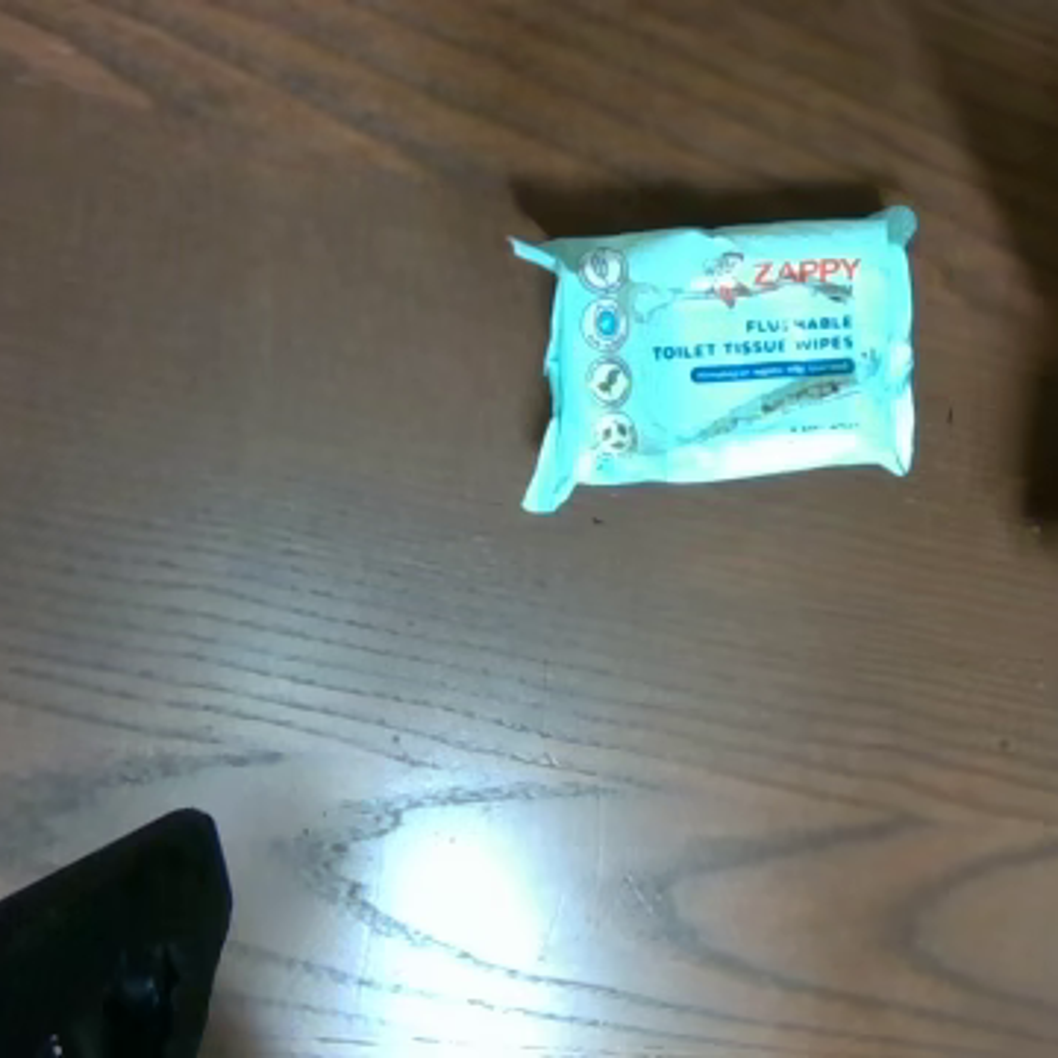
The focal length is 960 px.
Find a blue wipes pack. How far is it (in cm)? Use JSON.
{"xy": [730, 365], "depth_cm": 27.5}
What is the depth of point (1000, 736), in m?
0.35
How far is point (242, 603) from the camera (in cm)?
28.8
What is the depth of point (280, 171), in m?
0.27
